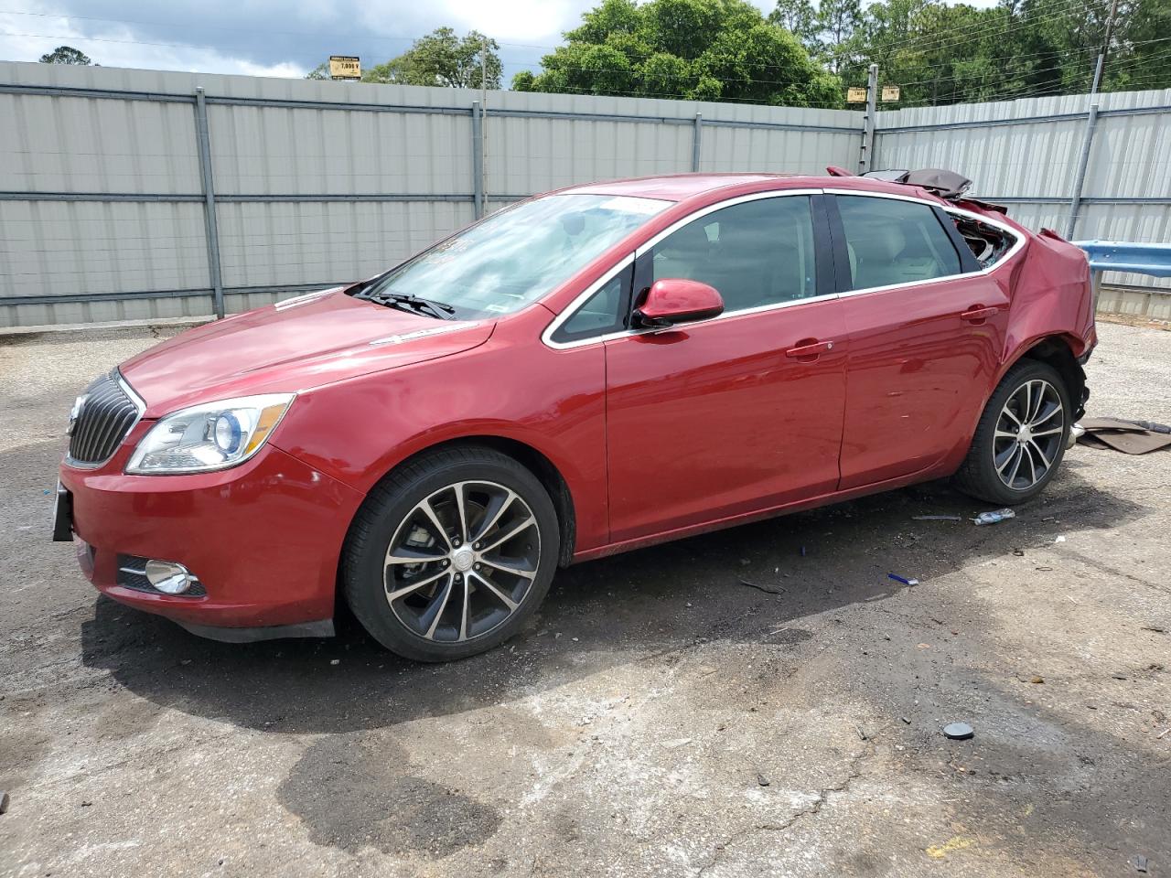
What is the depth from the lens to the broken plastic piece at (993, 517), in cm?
482.4
